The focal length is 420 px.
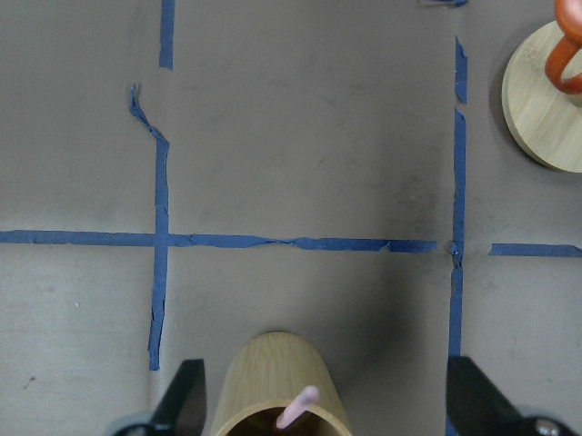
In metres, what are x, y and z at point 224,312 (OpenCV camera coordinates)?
(-0.057, 0.077, 0.329)

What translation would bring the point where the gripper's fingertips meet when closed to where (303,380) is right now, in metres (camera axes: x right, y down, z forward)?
(-0.007, 0.034, 0.080)

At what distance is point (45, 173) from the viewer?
1.049ft

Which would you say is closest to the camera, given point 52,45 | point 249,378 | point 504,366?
point 249,378

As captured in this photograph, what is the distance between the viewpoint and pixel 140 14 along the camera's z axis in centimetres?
32.4

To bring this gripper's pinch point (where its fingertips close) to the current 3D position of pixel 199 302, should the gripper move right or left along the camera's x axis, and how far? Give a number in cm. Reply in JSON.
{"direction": "left", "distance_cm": 8.6}

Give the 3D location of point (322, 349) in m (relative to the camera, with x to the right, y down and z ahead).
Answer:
(0.021, 0.107, 0.335)

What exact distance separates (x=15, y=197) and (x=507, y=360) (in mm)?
410

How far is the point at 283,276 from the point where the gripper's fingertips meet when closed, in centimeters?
17.4

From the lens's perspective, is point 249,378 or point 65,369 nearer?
point 249,378

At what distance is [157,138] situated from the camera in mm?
325

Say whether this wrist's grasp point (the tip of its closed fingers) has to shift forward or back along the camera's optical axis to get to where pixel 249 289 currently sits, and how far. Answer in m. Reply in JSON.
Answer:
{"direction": "forward", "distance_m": 0.171}

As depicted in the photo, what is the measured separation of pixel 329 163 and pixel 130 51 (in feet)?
0.581

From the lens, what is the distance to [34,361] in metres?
0.319

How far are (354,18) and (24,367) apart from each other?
37.4 centimetres

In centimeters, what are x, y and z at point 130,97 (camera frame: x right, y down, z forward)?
(-12.8, -9.1, 32.3)

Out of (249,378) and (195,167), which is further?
(195,167)

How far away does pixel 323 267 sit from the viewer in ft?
1.097

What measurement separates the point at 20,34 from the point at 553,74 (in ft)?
1.219

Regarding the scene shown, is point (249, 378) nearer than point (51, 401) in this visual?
Yes

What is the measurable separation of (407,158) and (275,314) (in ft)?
0.538

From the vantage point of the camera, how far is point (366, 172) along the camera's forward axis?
1.105 feet

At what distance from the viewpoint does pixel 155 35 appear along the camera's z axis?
12.80 inches

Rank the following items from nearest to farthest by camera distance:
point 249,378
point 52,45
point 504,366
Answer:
point 249,378 → point 52,45 → point 504,366

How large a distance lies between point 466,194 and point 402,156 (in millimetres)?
61

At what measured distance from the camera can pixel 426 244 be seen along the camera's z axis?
1.116ft

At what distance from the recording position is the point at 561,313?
34.8 cm
